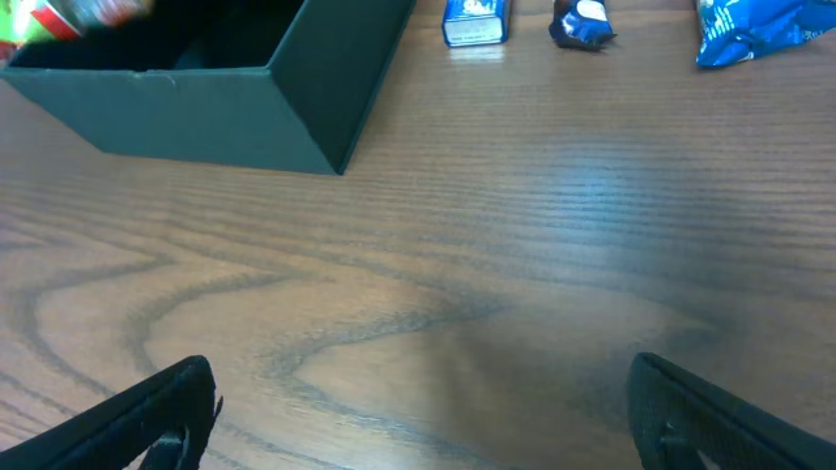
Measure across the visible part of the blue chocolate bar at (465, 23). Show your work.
Actual span ~ 4.0 cm
Endpoints: (443, 23), (507, 23)
Apparent span = 507 - 443 = 64 px
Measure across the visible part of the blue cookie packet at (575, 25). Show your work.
Actual span ~ 3.1 cm
Endpoints: (550, 25), (609, 25)
Apparent span = 609 - 550 = 59 px
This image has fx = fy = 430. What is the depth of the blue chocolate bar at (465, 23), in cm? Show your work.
Distance from the camera = focal length * actual span / apparent span = 430 * 4.0 / 64 = 26.9 cm
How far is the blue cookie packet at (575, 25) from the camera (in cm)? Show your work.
Distance from the camera = focal length * actual span / apparent span = 430 * 3.1 / 59 = 22.6 cm
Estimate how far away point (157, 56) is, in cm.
33.4
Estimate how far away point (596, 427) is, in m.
0.16
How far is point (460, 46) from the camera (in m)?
0.28
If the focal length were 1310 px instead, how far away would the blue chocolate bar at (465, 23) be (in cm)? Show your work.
Distance from the camera = focal length * actual span / apparent span = 1310 * 4.0 / 64 = 81.9 cm
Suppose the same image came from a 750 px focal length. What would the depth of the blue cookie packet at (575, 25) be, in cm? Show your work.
Distance from the camera = focal length * actual span / apparent span = 750 * 3.1 / 59 = 39.4 cm
